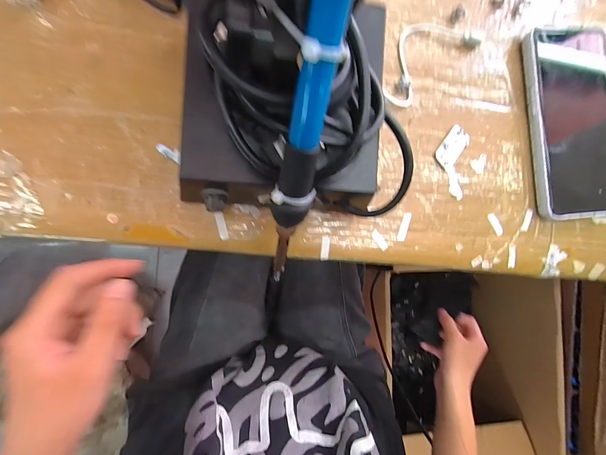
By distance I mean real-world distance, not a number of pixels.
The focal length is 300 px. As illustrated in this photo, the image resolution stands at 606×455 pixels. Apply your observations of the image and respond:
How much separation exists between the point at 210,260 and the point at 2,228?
200 mm

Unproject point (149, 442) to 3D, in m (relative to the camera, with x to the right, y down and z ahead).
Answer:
(-0.164, 0.230, 0.316)

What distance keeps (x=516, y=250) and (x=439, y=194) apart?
87mm

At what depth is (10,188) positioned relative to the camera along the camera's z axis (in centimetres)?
20.5

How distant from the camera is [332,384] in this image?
356 mm

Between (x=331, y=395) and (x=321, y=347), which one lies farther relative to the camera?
(x=321, y=347)

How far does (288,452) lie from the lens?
0.938ft

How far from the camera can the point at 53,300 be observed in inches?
6.90

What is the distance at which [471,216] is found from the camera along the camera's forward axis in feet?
0.83

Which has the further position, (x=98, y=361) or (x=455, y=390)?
(x=455, y=390)

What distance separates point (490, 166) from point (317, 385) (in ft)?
0.99

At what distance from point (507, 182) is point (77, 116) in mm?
345

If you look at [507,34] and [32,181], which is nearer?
[32,181]

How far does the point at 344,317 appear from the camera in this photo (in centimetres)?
41.1

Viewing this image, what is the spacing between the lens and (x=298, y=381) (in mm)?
360

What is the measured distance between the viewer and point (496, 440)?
77.6 centimetres

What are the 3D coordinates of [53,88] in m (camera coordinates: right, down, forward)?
(-0.177, -0.098, 0.210)

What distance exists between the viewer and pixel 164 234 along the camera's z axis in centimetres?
21.9

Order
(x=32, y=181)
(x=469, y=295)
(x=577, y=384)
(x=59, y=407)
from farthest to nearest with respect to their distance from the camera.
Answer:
(x=469, y=295), (x=577, y=384), (x=32, y=181), (x=59, y=407)

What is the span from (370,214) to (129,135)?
0.602 feet

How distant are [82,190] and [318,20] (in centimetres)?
20.2

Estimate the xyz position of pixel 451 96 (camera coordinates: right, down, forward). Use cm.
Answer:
(12.7, -11.2, 25.3)

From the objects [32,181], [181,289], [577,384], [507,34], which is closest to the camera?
[32,181]
